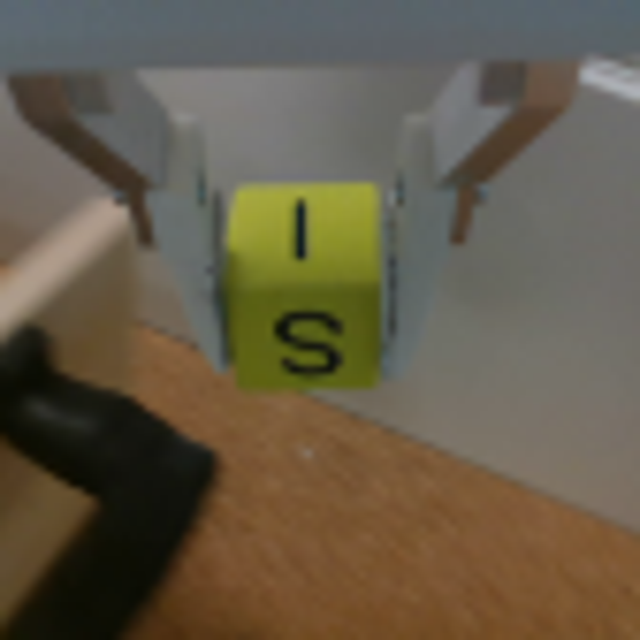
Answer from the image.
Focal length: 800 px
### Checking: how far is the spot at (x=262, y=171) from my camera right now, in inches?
15.4

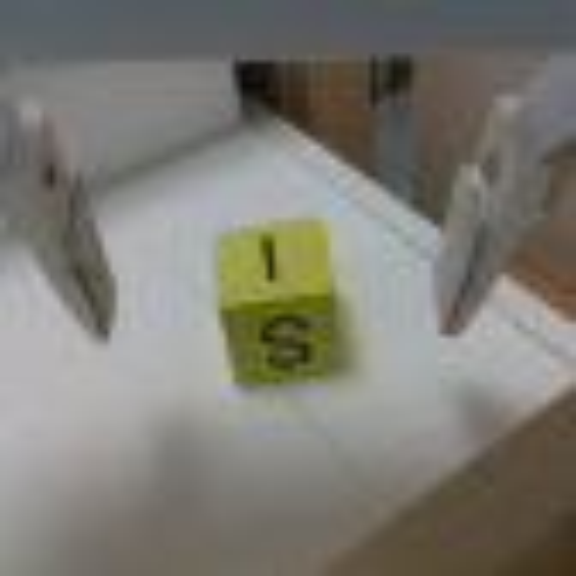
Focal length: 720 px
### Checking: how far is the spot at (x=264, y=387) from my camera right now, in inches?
8.8

